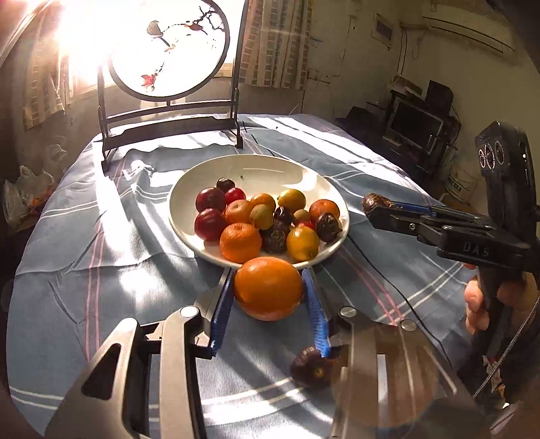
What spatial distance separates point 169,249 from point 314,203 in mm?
198

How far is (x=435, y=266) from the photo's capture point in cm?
26.6

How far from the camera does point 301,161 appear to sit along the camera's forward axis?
477mm

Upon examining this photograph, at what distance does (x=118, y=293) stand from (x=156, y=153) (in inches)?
13.99

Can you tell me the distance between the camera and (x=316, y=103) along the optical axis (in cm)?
125.1

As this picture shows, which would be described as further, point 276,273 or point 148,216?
point 148,216

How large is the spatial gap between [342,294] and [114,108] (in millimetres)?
1297

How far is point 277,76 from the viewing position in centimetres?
93.0

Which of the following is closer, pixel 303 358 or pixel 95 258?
pixel 303 358

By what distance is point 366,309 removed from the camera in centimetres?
20.5

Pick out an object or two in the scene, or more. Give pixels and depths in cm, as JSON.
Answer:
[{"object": "glossy white plate", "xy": [202, 178], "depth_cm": 32.6}, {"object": "smooth orange", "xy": [268, 287], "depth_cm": 10.1}]

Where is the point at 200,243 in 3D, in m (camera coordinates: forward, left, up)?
(0.237, 0.080, -0.026)

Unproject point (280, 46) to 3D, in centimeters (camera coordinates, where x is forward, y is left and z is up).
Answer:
(81.2, -6.6, 93.5)

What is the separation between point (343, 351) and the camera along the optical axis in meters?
0.064

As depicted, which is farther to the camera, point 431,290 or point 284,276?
point 431,290

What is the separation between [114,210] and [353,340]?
13.70 inches

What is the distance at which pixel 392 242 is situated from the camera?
0.297 metres

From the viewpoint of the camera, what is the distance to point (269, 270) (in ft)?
0.348
